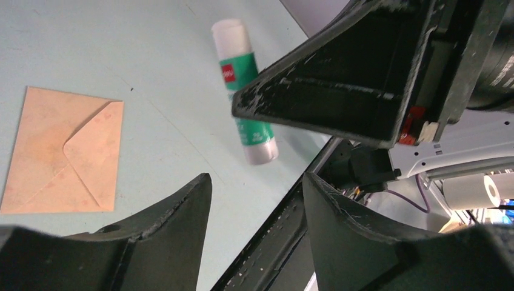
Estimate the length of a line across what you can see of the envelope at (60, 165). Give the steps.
Actual span: about 16.0 cm
Opposite edges: (56, 212), (68, 92)
Span in the image = sqrt((68 - 56)^2 + (212 - 92)^2) = 121 px
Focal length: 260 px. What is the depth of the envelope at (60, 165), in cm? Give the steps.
Distance from the camera = focal length * actual span / span in the image = 260 * 16.0 / 121 = 34.4 cm
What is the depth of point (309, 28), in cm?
67.2
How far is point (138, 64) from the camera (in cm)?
41.9
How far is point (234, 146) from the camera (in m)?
0.467
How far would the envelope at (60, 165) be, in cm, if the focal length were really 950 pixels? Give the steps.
Distance from the camera = focal length * actual span / span in the image = 950 * 16.0 / 121 = 125.6 cm
